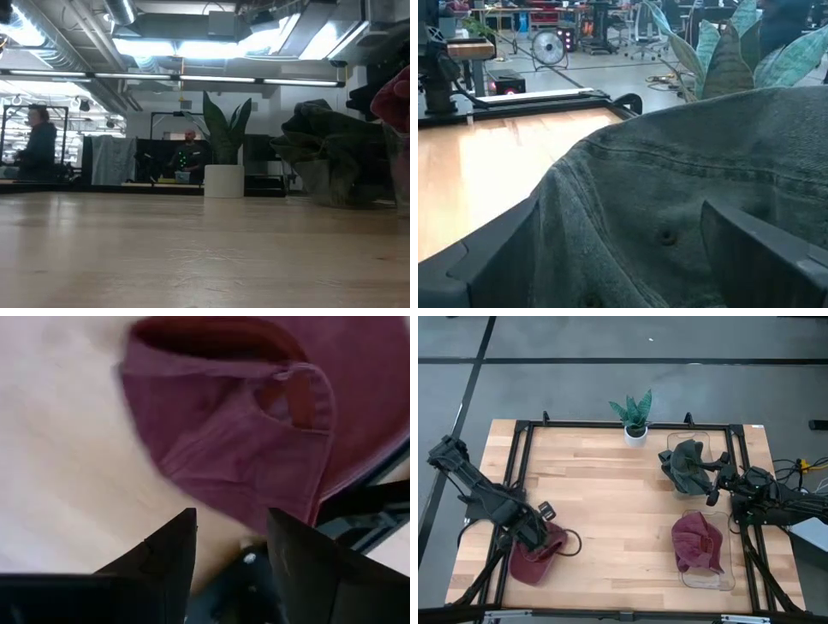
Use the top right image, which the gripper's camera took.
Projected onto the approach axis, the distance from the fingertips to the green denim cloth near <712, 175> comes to 6 centimetres.
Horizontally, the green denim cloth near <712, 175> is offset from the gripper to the right.
